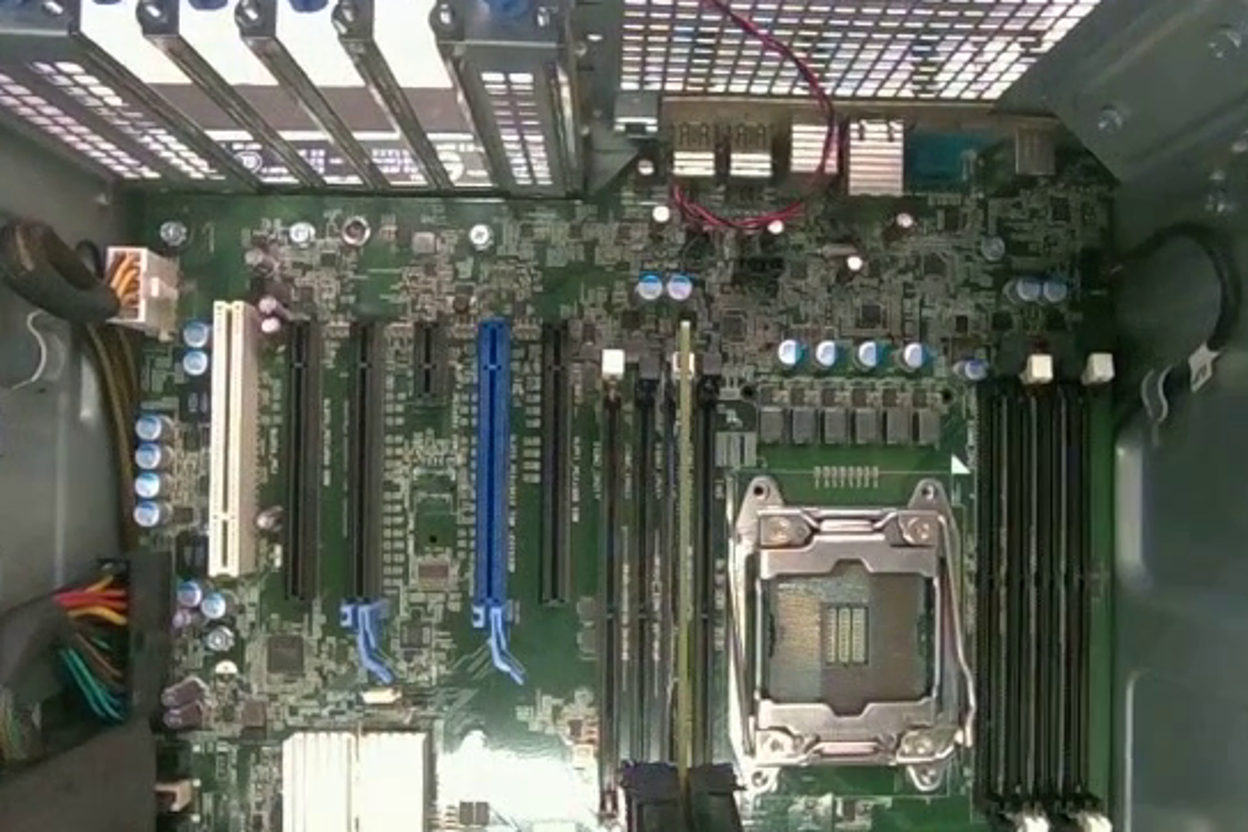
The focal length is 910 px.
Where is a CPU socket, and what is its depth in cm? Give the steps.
Position in the image: (851, 674)
Endpoints: (851, 509), (851, 761)
Size in pixels = 761 - 509 = 252 px
Physical size ≈ 8.3 cm
Distance = focal length × physical size / size in pixels = 910 × 8.3 / 252 = 30.0 cm
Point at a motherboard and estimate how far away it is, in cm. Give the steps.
Position in the image: (555, 492)
Endpoints: (180, 584), (1108, 552)
Size in pixels = √((1108 - 180)² + (584 - 552)²) = 929 px
Physical size ≈ 30.4 cm
Distance = focal length × physical size / size in pixels = 910 × 30.4 / 929 = 29.8 cm
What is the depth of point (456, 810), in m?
0.294
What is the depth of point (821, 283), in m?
0.302
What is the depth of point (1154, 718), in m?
0.283
